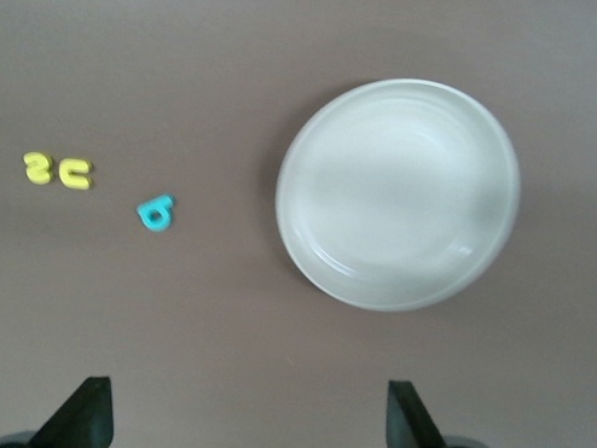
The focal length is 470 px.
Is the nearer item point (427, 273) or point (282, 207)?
point (282, 207)

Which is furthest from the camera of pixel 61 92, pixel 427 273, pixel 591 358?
pixel 591 358

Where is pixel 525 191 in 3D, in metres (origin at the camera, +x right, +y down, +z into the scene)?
(0.198, -0.029, 0.414)

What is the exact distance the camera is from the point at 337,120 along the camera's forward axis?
0.376 metres

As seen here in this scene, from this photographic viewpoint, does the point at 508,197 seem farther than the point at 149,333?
No

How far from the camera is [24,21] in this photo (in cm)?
35.2

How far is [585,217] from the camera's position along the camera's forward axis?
425 mm

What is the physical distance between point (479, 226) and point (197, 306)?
0.870 feet

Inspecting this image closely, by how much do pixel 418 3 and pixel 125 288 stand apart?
350 millimetres

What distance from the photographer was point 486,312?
45.3 cm

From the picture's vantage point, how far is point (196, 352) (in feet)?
1.499

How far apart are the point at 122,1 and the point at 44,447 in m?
0.336

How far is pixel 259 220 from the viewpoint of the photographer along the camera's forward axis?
0.414 metres

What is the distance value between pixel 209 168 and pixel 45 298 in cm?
20.4

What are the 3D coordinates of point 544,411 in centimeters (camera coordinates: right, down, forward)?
(25.6, 19.6, 49.3)

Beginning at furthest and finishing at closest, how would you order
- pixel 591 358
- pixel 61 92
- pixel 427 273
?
pixel 591 358 → pixel 427 273 → pixel 61 92

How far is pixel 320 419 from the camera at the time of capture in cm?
48.9

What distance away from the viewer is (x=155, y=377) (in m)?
0.465

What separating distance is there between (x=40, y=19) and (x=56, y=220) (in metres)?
0.165

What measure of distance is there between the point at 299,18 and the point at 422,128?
0.132m

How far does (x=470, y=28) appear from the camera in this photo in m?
0.368

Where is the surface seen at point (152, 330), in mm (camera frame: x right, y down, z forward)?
(-141, 103, 447)

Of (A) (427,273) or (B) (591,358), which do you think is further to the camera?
(B) (591,358)
